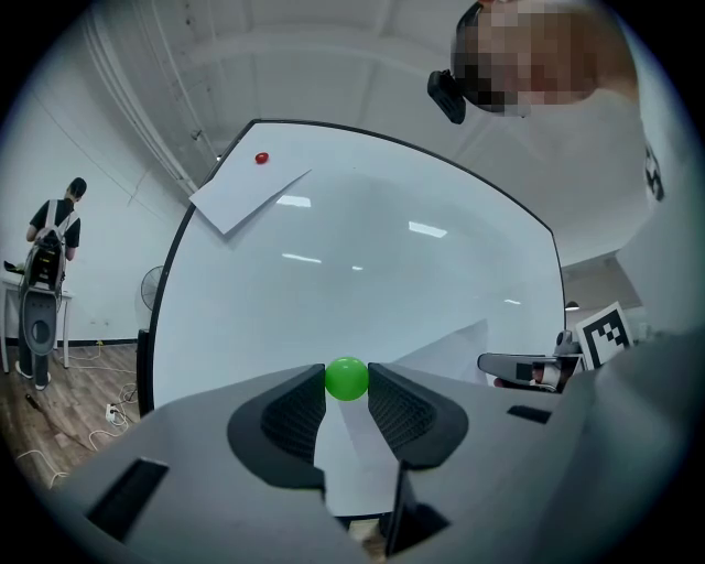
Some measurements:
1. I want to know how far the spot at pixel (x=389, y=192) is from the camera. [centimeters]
About 29.4 centimeters from the camera.
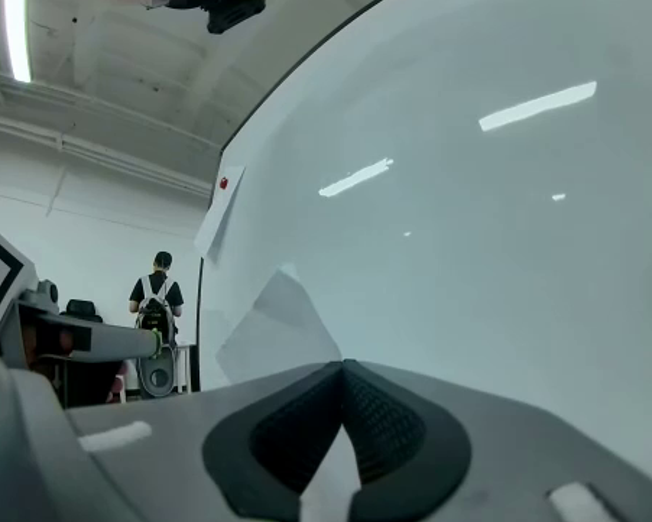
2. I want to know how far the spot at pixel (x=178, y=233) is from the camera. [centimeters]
About 292.8 centimeters from the camera.
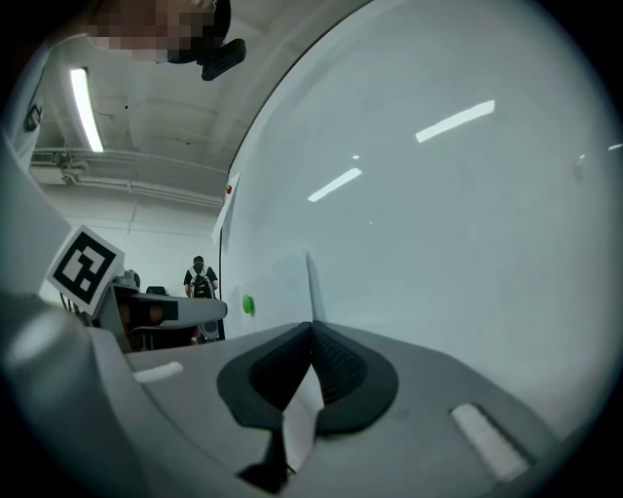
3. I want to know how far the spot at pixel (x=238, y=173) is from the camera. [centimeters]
About 36.1 centimeters from the camera.
